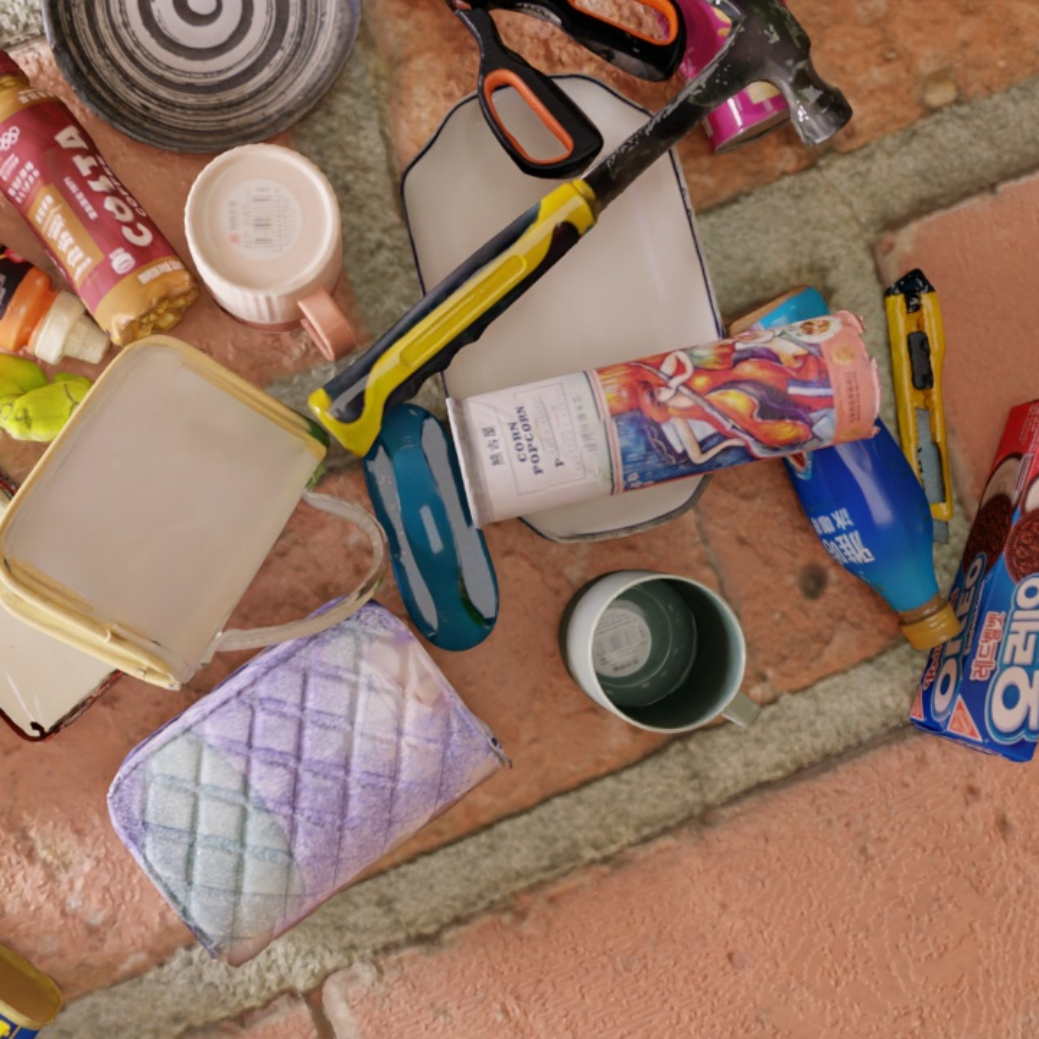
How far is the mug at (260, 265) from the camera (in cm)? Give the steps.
Edges: (270, 144), (270, 330)
Physical size parallel to the image plane ≈ 10.0 cm
Apparent size = 330 − 144 = 186 px
Focal length ≈ 1320 px
Distance = focal length × physical size ÷ apparent size = 1320 × 10.0 ÷ 186 = 71.0 cm
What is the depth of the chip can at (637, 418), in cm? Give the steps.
Edges: (459, 462), (877, 369)
Physical size parallel to the image plane ≈ 22.4 cm
Apparent size = √((877 − 459)² + (462 − 369)²) = 428 px
Distance = focal length × physical size ÷ apparent size = 1320 × 22.4 ÷ 428 = 69.1 cm
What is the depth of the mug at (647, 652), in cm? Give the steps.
Edges: (560, 650), (746, 650)
Physical size parallel to the image plane ≈ 10.2 cm
Apparent size = 746 − 560 = 186 px
Distance = focal length × physical size ÷ apparent size = 1320 × 10.2 ÷ 186 = 72.4 cm
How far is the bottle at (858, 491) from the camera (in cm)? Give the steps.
Edges: (762, 305), (939, 644)
Physical size parallel to the image plane ≈ 22.0 cm
Apparent size = √((939 − 762)² + (644 − 305)²) = 382 px
Distance = focal length × physical size ÷ apparent size = 1320 × 22.0 ÷ 382 = 76.0 cm
